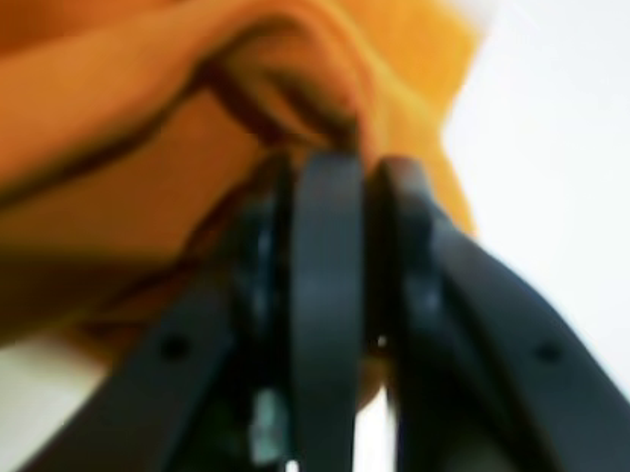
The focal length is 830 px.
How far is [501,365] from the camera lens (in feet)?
0.259

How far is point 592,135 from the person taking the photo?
225 millimetres

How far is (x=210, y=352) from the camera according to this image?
84 mm

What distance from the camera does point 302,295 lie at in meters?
0.092

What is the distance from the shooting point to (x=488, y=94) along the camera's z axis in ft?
0.713

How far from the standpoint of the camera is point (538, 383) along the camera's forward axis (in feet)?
0.249

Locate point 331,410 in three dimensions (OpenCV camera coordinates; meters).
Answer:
(0.002, 0.020, 0.093)

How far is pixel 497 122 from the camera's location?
219mm

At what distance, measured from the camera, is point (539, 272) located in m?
0.227

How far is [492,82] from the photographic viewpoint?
8.54 inches
